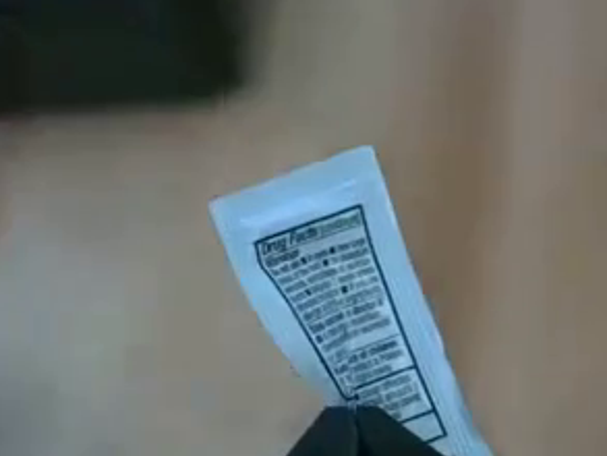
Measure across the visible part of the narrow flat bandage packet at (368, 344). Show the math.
Real size ~ 2.5 cm
Opposite edges: (300, 373), (432, 319)
Size in pixels = sqrt((432 - 300)**2 + (373 - 319)**2) = 143 px
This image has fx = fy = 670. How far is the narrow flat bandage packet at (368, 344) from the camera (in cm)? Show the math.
Depth = focal length * real size / size in pixels = 670 * 2.5 / 143 = 11.7 cm
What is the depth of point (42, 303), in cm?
16.7
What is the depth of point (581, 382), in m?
0.129
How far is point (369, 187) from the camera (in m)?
0.113
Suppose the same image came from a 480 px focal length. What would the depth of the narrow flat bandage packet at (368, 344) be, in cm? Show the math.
Depth = focal length * real size / size in pixels = 480 * 2.5 / 143 = 8.4 cm
